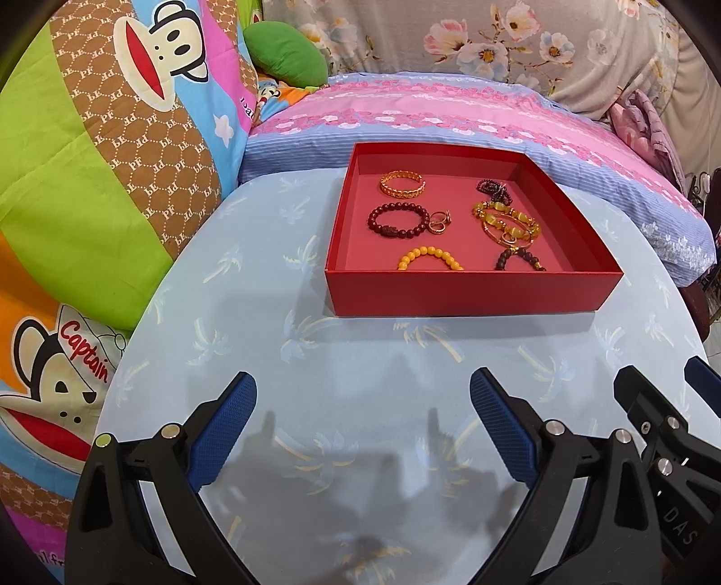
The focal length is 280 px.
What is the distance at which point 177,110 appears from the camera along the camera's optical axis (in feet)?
0.805

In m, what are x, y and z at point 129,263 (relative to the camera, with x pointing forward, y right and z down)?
(0.218, -0.247, -0.030)

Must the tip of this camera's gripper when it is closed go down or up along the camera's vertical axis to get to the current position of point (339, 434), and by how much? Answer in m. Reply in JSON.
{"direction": "down", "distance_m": 0.051}

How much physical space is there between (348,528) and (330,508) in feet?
0.054

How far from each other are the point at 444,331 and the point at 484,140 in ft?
1.160

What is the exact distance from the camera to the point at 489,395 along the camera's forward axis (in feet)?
0.286

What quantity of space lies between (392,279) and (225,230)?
233 millimetres

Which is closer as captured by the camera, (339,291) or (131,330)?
(339,291)

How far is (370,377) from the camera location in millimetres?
176

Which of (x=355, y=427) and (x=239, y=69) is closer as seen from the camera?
(x=355, y=427)

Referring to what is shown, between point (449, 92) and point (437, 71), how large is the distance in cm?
34.5

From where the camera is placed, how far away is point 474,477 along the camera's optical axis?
0.126 meters

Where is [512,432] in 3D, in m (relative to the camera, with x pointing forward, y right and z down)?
(0.067, 0.046, 0.042)

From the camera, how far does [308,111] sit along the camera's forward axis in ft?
1.688

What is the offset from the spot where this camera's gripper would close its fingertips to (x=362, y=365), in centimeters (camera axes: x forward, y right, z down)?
(5.1, 0.2, 1.4)

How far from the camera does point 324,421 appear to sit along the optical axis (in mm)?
158

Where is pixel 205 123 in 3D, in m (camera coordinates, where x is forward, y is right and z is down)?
(0.296, -0.221, -0.240)

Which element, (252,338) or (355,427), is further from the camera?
(252,338)

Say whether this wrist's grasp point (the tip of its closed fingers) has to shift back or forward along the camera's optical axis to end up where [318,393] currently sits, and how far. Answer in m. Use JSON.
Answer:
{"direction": "forward", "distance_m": 0.040}

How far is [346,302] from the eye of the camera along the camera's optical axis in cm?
19.1

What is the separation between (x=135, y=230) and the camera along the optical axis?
222mm

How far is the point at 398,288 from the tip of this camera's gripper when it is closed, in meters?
0.064

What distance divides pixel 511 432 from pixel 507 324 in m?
0.141

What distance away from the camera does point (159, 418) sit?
154 mm

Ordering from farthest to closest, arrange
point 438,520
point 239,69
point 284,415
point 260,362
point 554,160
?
1. point 239,69
2. point 554,160
3. point 260,362
4. point 284,415
5. point 438,520

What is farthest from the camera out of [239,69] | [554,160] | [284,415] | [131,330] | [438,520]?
[239,69]

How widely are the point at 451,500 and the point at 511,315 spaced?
0.142m
